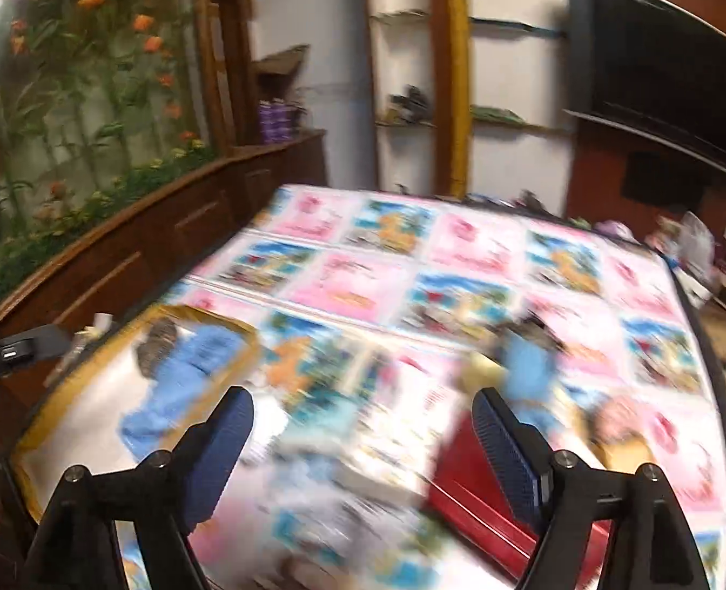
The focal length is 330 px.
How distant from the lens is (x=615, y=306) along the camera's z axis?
0.362 meters

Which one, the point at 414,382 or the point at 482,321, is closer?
the point at 414,382

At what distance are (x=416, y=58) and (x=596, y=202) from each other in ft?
3.526

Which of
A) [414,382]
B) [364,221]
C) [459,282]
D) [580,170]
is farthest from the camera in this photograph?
[580,170]

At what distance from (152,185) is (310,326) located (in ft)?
3.478

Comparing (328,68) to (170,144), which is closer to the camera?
(170,144)

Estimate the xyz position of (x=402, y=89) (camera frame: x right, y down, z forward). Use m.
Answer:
(0.184, -0.951, 1.328)

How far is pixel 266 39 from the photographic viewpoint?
1.404m

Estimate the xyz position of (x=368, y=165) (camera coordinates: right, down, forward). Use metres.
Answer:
(0.027, -0.693, 1.685)

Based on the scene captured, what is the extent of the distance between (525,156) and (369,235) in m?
1.214

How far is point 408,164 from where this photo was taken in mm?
1535

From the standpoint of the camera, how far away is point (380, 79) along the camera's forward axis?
48.07 inches

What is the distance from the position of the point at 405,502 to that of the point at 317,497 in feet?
0.201

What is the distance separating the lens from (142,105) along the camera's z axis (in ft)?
2.935

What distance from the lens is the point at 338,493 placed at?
0.639 ft

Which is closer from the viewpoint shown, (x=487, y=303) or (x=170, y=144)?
(x=487, y=303)

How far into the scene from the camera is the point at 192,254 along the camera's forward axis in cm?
122.8

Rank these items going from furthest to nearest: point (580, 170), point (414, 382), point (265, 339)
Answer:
point (580, 170), point (265, 339), point (414, 382)

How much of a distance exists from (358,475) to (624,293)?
0.450m

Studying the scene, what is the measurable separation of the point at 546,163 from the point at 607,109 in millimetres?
424

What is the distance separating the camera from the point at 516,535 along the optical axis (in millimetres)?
152

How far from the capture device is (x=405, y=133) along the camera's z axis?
56.44 inches

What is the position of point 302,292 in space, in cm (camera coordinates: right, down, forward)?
(-7.9, -0.3, 42.8)
